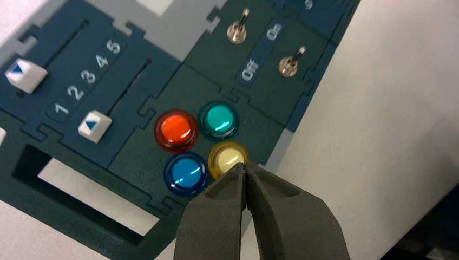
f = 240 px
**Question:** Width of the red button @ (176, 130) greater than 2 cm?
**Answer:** Yes

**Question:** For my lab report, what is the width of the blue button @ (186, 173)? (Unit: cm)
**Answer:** 3.1 cm

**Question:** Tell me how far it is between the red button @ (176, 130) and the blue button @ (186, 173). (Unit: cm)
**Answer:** 3.2 cm

